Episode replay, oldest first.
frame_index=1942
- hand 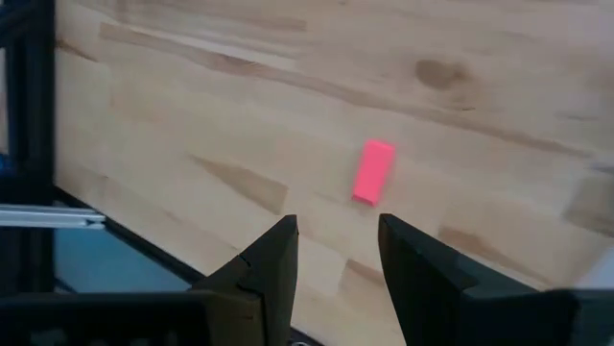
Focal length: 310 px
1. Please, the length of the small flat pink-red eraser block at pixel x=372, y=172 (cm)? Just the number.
4.9
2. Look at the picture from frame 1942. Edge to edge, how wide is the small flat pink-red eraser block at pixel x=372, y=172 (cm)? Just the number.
2.3
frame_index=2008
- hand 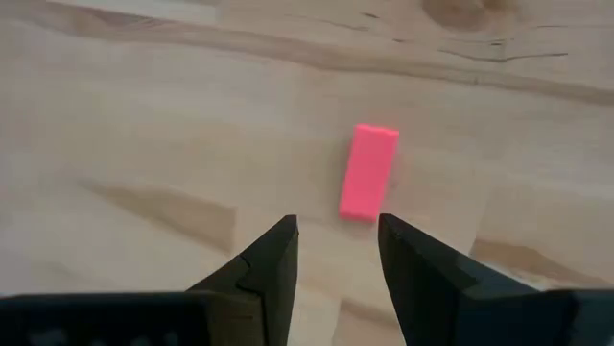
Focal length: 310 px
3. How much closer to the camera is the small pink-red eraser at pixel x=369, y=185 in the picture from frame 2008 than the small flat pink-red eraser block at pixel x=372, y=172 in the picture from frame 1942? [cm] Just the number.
8.3
